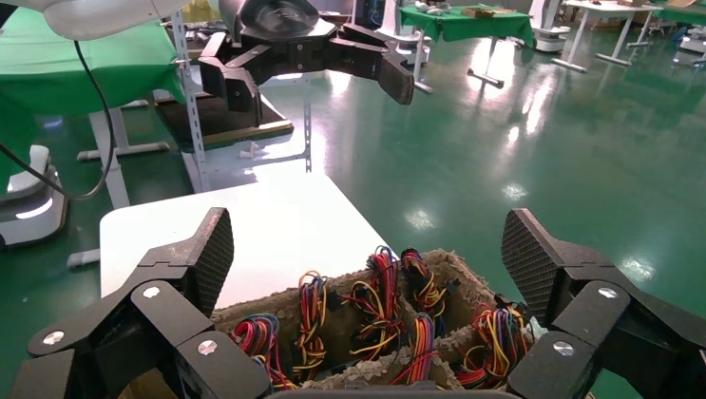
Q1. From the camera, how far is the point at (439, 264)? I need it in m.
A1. 0.511 metres.

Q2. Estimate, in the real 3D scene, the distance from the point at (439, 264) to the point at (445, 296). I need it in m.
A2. About 0.039 metres, straight-line.

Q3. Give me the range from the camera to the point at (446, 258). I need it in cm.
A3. Somewhere near 51.3 centimetres.

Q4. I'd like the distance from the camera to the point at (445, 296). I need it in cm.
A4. Maybe 50.7 centimetres.

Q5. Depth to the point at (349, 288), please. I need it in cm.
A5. The point at (349, 288) sits about 47.5 centimetres away.

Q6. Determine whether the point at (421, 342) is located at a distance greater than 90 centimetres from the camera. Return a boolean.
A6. false

